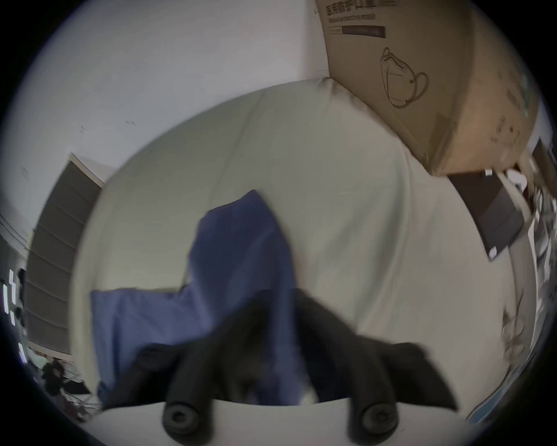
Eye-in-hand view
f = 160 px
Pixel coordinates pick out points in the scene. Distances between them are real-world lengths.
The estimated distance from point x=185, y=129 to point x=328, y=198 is 55.0 centimeters.
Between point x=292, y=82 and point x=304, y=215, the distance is 53.4 centimeters.
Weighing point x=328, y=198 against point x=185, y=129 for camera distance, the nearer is point x=328, y=198.
